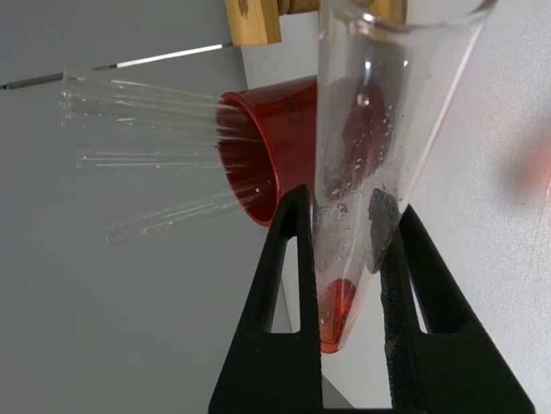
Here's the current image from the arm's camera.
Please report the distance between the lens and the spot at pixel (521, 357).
24 centimetres

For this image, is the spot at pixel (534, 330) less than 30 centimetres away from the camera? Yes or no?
Yes

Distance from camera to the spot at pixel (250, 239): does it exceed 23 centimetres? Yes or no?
Yes

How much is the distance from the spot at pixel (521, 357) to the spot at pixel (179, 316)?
35 centimetres

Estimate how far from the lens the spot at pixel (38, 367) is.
42 centimetres

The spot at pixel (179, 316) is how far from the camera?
48 centimetres

